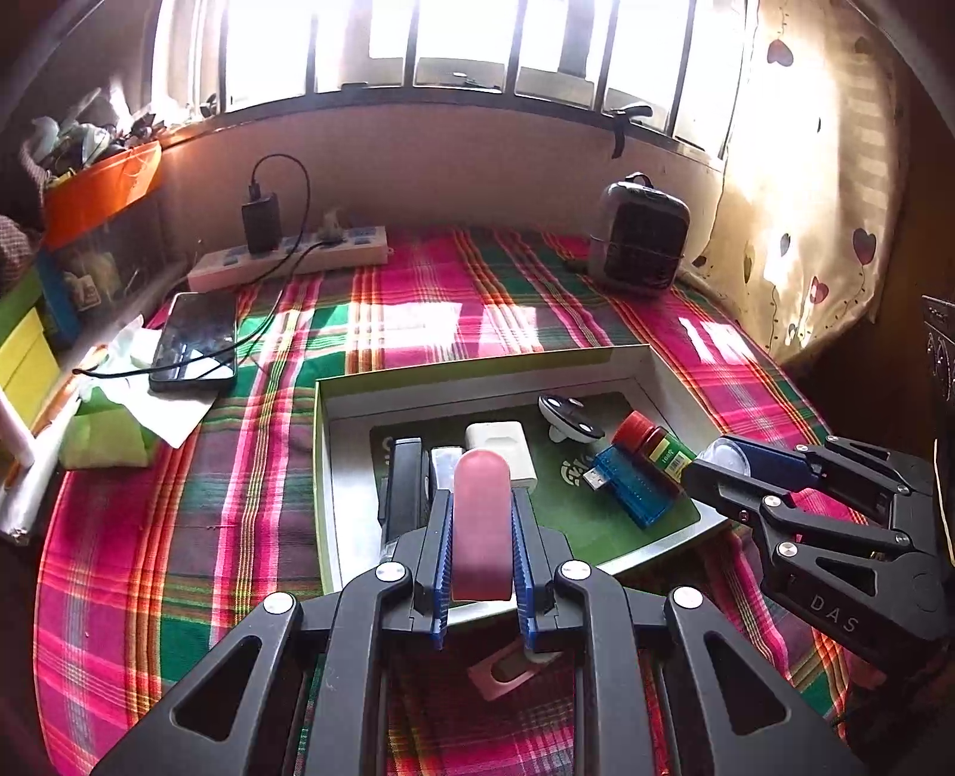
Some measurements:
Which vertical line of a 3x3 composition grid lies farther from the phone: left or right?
Right
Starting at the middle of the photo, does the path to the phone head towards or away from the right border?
Away from
